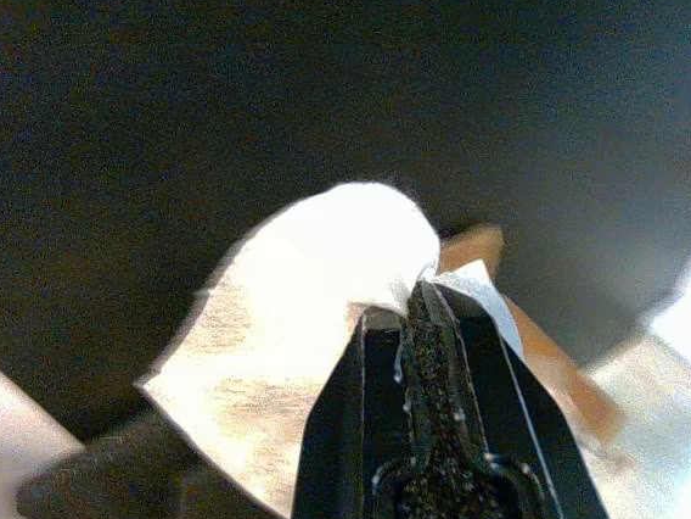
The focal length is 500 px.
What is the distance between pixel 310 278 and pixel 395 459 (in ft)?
0.169

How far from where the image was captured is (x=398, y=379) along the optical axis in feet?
0.239

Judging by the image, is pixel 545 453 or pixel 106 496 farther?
pixel 106 496

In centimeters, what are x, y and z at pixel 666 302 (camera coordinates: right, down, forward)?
(64.1, 8.7, 95.9)

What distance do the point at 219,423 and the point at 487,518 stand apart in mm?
77

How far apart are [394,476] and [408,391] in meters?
0.013

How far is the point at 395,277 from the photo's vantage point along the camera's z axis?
9.7 centimetres

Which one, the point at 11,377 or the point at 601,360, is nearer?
the point at 11,377

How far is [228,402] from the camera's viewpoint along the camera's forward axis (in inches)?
4.63

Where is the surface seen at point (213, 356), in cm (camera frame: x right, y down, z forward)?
(-3.1, 2.3, 12.0)

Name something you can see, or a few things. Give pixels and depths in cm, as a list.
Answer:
- crumpled white tissue (296,319): 10.8 cm

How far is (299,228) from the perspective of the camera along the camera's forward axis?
110 mm

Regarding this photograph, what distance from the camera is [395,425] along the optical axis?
66 mm

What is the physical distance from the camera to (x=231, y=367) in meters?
0.117

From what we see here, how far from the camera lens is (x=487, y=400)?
0.067 metres

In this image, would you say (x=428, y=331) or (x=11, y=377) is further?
(x=11, y=377)

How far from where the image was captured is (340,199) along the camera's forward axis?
0.107 m

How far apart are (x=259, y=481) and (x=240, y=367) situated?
0.086 feet
